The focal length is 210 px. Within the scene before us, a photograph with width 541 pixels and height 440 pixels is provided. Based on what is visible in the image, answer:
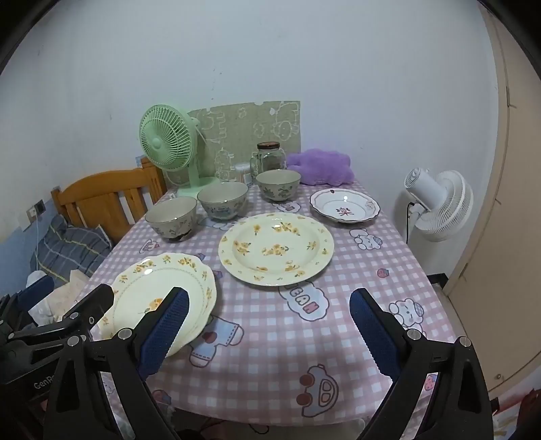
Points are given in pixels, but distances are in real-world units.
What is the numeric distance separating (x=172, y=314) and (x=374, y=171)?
810 mm

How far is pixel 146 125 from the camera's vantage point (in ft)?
1.498

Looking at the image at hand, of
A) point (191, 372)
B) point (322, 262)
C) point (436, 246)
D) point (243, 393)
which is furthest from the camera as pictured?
point (436, 246)

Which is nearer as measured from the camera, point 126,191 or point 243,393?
point 243,393

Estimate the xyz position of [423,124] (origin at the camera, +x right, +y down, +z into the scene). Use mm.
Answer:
(608, -422, 568)

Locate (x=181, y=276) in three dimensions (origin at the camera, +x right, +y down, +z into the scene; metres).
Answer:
(-0.150, 0.075, 0.331)

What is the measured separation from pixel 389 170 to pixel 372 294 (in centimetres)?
61.3

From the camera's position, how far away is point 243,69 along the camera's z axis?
53.0 centimetres

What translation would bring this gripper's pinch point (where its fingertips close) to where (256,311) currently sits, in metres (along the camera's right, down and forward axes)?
(-0.018, 0.076, 0.154)

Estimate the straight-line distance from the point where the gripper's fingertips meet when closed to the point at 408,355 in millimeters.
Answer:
91

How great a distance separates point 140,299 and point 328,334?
30.2 cm

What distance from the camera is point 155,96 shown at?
572 millimetres

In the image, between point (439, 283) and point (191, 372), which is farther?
point (439, 283)

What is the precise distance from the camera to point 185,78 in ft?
1.773

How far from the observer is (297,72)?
1.739ft

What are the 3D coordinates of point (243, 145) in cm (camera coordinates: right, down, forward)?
(-8.9, -30.4, 68.7)

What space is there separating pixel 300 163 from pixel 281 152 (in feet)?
0.256

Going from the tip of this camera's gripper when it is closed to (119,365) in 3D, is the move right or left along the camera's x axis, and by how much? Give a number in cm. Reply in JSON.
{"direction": "left", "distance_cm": 5.3}

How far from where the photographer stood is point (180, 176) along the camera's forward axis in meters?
0.760

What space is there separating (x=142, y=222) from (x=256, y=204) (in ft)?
1.108

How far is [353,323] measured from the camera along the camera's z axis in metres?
0.251

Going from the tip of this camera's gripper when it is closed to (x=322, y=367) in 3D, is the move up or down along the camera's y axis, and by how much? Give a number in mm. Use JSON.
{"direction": "down", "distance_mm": 124}

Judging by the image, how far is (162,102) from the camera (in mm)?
587

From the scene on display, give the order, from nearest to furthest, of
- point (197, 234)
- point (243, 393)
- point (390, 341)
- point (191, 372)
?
point (390, 341)
point (243, 393)
point (191, 372)
point (197, 234)

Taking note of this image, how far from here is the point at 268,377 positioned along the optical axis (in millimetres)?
199

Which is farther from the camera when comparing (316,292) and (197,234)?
(197,234)

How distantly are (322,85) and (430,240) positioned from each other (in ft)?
2.120
